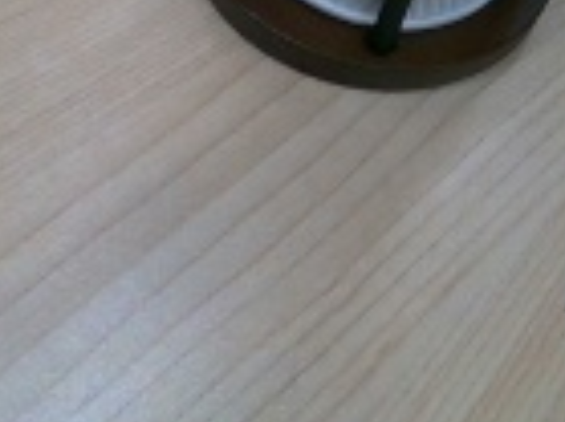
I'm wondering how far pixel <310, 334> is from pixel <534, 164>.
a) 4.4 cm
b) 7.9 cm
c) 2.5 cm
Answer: b) 7.9 cm
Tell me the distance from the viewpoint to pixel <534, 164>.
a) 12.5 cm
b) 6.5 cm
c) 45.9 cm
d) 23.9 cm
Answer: d) 23.9 cm
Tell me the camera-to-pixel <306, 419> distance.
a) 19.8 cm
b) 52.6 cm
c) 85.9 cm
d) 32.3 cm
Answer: a) 19.8 cm
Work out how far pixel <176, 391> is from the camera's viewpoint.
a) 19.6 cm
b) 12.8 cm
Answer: a) 19.6 cm
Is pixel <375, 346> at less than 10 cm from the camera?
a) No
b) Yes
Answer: a) No
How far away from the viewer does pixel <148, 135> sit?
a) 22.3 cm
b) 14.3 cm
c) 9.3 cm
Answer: a) 22.3 cm
